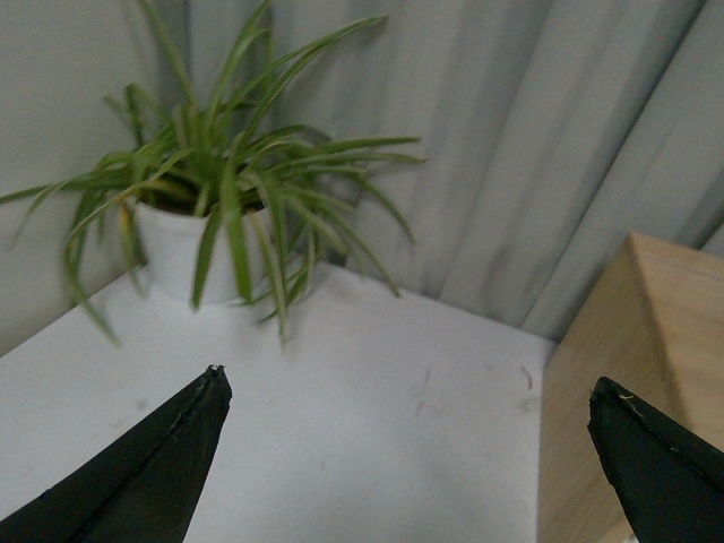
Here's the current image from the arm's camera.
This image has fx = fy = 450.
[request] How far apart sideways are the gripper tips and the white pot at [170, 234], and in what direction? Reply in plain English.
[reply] Maybe 20.8 cm left.
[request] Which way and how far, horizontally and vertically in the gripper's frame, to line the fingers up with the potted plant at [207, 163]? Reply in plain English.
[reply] Go 17.6 cm left and 6.7 cm down.
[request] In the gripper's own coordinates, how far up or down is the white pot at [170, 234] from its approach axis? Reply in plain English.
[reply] Move the gripper 12.6 cm down.
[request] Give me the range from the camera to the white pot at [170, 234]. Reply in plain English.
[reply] The depth is 47.0 cm.
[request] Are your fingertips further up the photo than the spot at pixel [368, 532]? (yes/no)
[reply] Yes.
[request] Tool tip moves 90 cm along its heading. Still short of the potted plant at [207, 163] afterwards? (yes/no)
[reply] No
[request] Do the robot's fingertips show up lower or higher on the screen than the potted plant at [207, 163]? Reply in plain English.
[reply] The robot's fingertips are lower in the photo.
